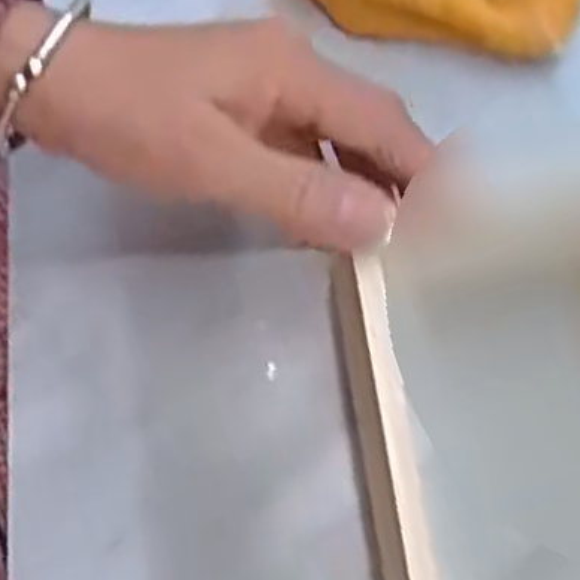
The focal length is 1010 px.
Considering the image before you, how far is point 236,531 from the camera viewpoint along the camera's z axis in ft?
1.11

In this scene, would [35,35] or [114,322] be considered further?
[114,322]

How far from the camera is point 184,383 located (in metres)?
0.35

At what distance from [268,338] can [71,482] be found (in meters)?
0.08

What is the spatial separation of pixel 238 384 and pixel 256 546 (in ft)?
0.17

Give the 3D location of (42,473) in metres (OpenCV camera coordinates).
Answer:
(-0.083, 0.061, 0.338)

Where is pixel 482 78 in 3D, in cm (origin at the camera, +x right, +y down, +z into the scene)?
(7.4, -8.2, 39.3)

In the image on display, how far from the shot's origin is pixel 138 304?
354mm

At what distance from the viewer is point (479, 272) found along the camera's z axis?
12.88 inches

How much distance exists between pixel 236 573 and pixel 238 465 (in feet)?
0.11

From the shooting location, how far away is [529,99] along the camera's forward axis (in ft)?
1.28

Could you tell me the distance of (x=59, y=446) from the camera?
13.41 inches

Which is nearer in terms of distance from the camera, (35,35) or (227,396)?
(35,35)

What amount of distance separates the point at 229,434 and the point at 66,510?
60 millimetres

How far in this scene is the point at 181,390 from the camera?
348 mm

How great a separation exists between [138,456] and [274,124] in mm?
122

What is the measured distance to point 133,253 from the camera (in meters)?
0.36

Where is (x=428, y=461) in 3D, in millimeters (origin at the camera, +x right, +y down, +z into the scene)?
(44, 55, 333)

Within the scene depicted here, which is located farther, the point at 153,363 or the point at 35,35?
the point at 153,363

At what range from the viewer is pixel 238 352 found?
35.2cm

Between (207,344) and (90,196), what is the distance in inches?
2.76
